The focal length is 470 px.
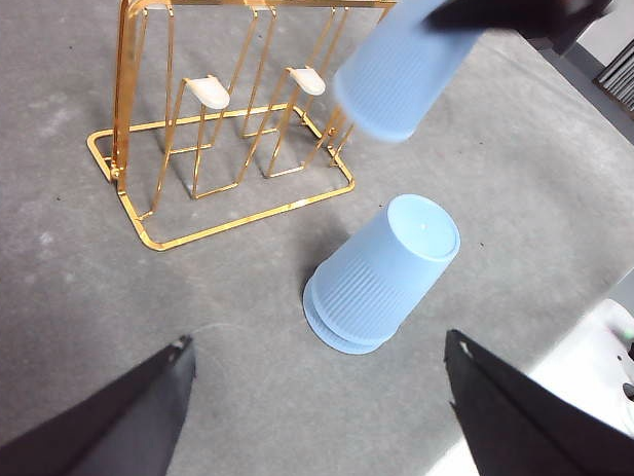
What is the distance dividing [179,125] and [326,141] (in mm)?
160

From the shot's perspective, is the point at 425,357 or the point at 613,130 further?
the point at 613,130

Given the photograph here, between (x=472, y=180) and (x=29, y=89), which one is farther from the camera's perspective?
(x=472, y=180)

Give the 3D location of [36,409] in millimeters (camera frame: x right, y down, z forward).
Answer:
(-169, 103, 284)

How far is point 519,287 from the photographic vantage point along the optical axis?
1.678 feet

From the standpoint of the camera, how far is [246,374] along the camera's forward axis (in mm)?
344

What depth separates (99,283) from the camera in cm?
34.1

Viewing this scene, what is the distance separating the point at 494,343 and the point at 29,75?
0.496 meters

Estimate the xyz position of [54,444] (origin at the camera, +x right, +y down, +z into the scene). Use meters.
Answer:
(-0.042, 0.033, 0.075)

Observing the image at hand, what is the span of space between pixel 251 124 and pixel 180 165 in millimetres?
101

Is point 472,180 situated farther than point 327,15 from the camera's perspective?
No

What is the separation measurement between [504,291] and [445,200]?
12.2 centimetres

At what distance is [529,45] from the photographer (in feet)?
3.018

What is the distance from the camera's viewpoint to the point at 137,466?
9.3 centimetres

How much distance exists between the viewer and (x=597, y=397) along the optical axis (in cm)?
46.0

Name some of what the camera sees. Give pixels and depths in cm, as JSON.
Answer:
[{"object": "held cup", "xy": [400, 75], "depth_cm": 28.2}]

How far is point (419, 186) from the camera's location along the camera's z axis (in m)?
0.545

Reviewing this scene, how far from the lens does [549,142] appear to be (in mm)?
727
